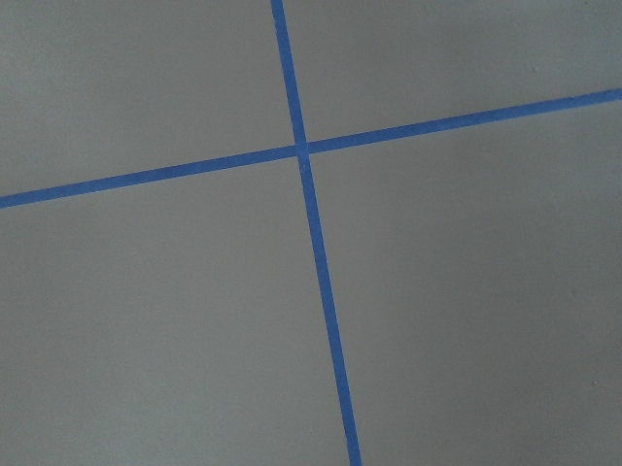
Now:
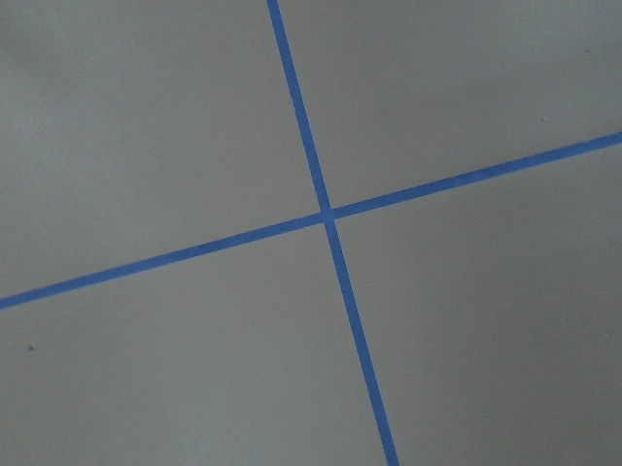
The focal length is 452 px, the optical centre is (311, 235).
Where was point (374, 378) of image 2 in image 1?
[335, 321]
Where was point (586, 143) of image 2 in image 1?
[573, 98]
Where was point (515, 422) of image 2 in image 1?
[471, 374]
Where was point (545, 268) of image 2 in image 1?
[518, 222]
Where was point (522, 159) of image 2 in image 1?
[508, 108]
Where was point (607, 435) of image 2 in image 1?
[559, 391]
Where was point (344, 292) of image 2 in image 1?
[312, 231]
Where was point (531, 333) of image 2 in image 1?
[496, 286]
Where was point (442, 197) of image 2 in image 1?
[423, 140]
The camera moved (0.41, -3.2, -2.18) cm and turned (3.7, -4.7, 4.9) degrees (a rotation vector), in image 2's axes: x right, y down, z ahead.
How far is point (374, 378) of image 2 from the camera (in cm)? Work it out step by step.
In image 1: (335, 321)
Lens distortion: small
Corrected for the turn = (335, 321) rotated by (-3.7, 4.7, -4.9) degrees = (382, 348)
Parallax in y = 348 − 378 = -30 px
Pixels from centre = 348 − 235 = 113 px
Depth = (focal length × move down − pixels from centre × move ahead) ÷ parallax = (452 × (-3.2) − 113 × (-2.18)) ÷ (-30) = (-1446.4 − (-246.34)) ÷ (-30) = -1200.06 ÷ (-30) = 40.0 cm
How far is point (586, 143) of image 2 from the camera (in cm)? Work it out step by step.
In image 1: (573, 98)
Lens distortion: small
Corrected for the turn = (573, 98) rotated by (-3.7, 4.7, -4.9) degrees = (607, 99)
Parallax in y = 99 − 143 = -44 px
Pixels from centre = 99 − 235 = -136 px
Depth = (focal length × move down − pixels from centre × move ahead) ÷ parallax = (452 × (-3.2) − (-136) × (-2.18)) ÷ (-44) = (-1446.4 − 296.48) ÷ (-44) = -1742.88 ÷ (-44) = 39.6 cm
